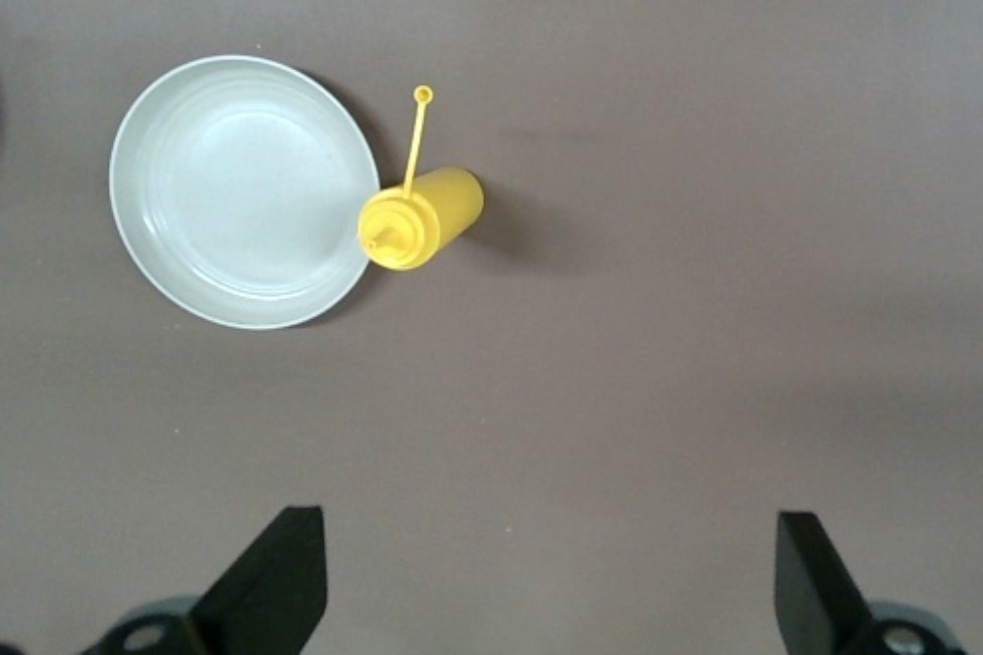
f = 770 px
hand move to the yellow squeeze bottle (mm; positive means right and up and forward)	[-95, +45, +266]
